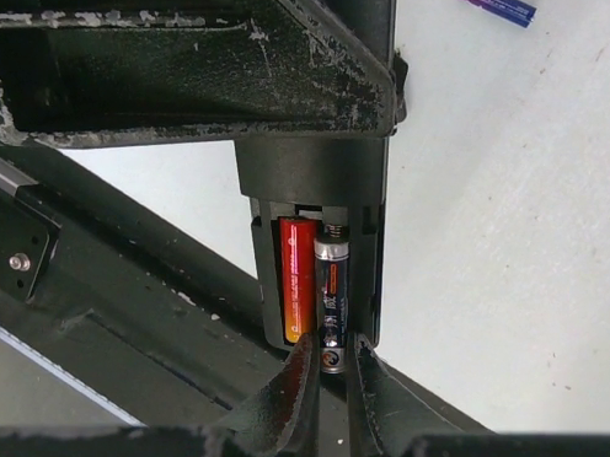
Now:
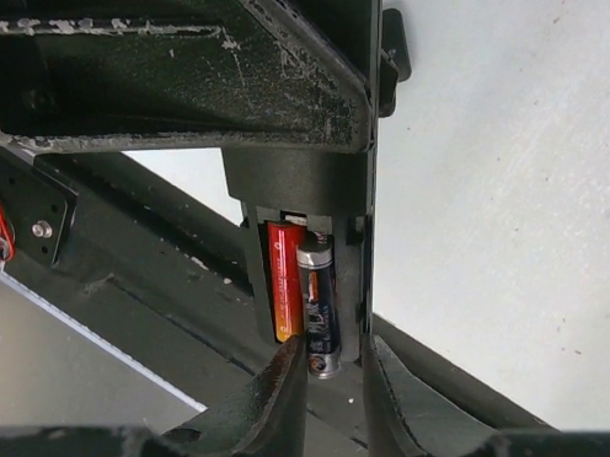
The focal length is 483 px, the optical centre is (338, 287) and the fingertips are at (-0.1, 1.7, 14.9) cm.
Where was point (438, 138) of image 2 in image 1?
[431, 177]
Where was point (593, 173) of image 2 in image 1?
[579, 213]
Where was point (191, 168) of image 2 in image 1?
[182, 201]
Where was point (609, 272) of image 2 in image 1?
[596, 307]
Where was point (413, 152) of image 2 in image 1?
[407, 190]
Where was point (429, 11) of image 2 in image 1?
[425, 60]
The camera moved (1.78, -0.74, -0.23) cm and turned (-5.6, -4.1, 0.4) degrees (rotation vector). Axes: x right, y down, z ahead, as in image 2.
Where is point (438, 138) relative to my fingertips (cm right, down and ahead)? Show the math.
Same point in image 1: (431, 177)
Lens distortion: small
With the camera's turn undone = (431, 177) rotated by (5.6, 4.1, -0.4) degrees = (470, 123)
Disparity in x = 470 - 438 = 32 px
Pixels from centre = 470 - 338 = 132 px
Depth = (focal length * move right - pixels from centre * move ahead) / disparity = (483 * 1.78 - 132 * (-0.23)) / 32 = (859.74 - (-30.36)) / 32 = 890.1 / 32 = 27.8 cm
Right of the camera = (x - centre x) * depth / focal length = (438 - 338) * 27.8 / 483 = 5.8 cm
Down from the camera = (y - centre y) * depth / focal length = (138 - 287) * 27.8 / 483 = -8.6 cm
Offset = (right, down, depth) - fingertips = (5.8, -8.6, 27.8) - (-0.1, 1.7, 14.9) = (5.9, -10.3, 12.9) cm
Between the fingers? no
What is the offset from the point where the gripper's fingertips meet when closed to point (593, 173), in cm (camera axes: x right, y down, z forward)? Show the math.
Same point in image 1: (579, 213)
Lens distortion: small
With the camera's turn undone = (579, 213) rotated by (5.6, 4.1, -0.4) degrees = (629, 158)
Disparity in x = 629 - 593 = 36 px
Pixels from centre = 629 - 338 = 291 px
Depth = (focal length * move right - pixels from centre * move ahead) / disparity = (483 * 1.78 - 291 * (-0.23)) / 36 = (859.74 - (-66.93)) / 36 = 926.67 / 36 = 25.7 cm
Right of the camera ~ 13.7 cm
Down from the camera ~ -6.1 cm
Offset = (right, down, depth) - fingertips = (13.7, -6.1, 25.7) - (-0.1, 1.7, 14.9) = (13.8, -7.8, 10.8) cm
Between the fingers? no
